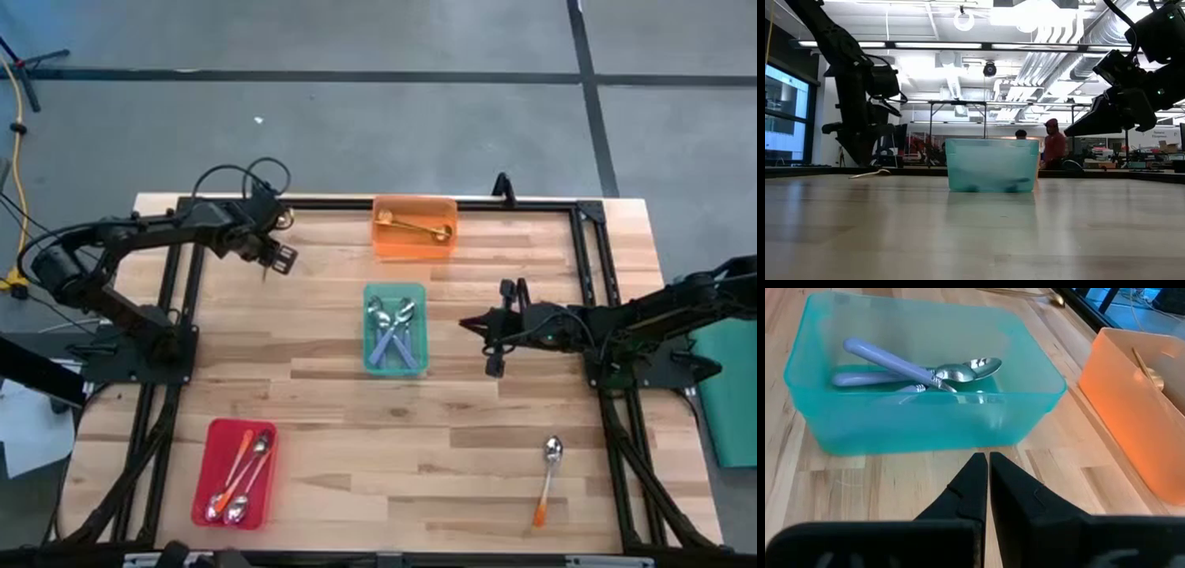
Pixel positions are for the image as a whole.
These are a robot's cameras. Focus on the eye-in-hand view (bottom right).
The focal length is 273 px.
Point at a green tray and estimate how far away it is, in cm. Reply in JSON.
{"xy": [925, 417], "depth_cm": 18.4}
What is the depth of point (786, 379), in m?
0.145
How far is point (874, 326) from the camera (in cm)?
24.9
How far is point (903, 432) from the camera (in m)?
0.191
